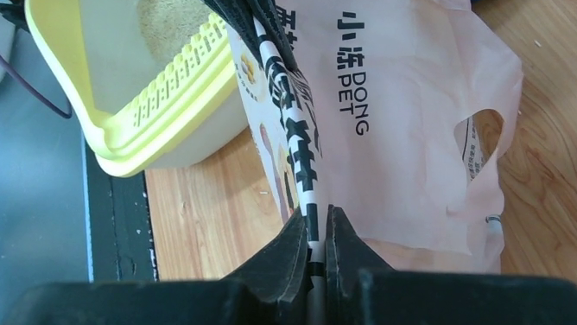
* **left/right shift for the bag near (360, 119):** 25 millimetres to the right
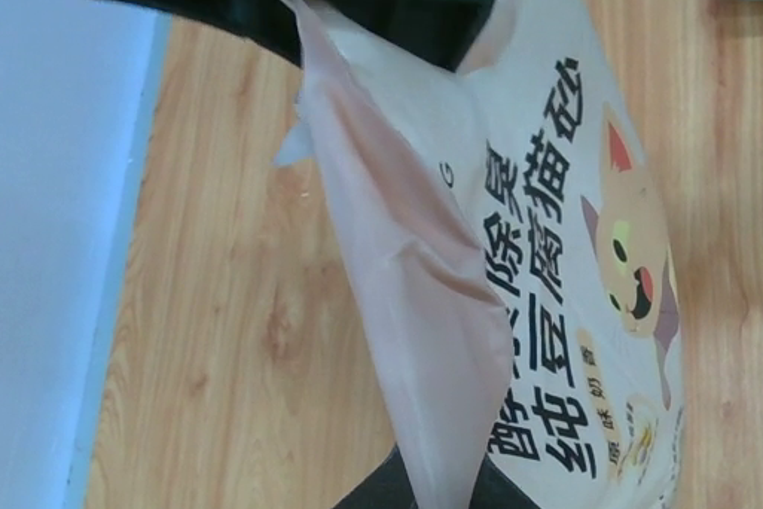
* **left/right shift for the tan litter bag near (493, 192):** 15 millimetres to the right
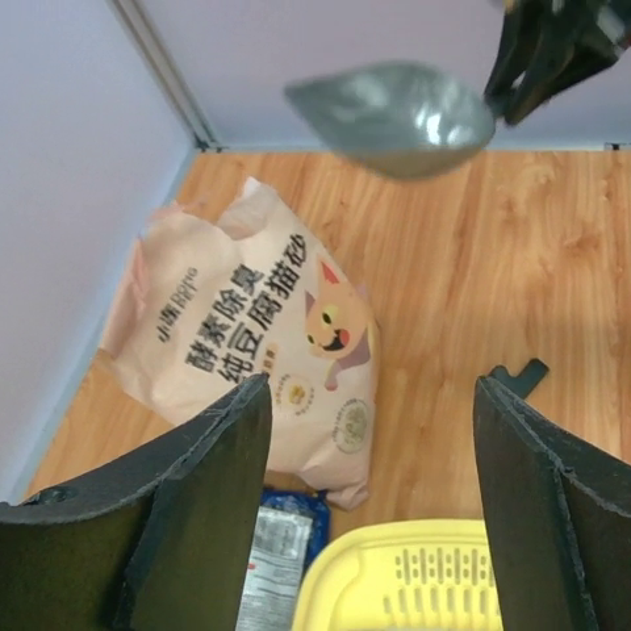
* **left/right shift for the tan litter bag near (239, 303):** 113 millimetres to the left
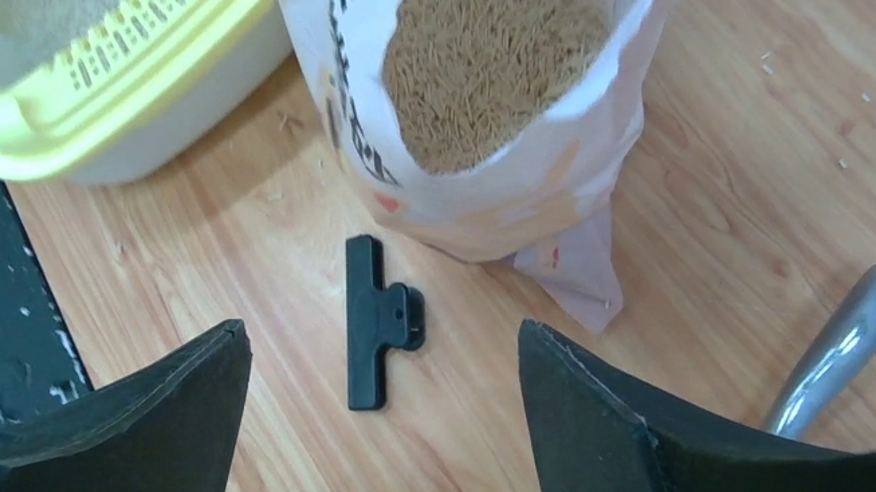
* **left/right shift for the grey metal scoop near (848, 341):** 200 millimetres to the right
